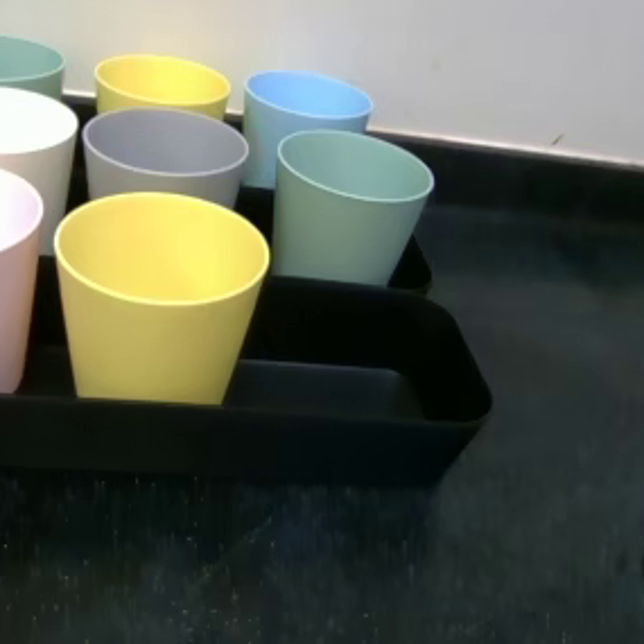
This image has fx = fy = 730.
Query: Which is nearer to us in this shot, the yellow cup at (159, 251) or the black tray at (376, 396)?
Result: The yellow cup.
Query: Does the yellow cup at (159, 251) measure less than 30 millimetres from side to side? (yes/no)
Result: No.
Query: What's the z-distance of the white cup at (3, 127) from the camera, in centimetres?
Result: About 35.0 centimetres.
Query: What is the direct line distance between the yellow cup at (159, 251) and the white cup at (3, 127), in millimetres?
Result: About 120 millimetres.
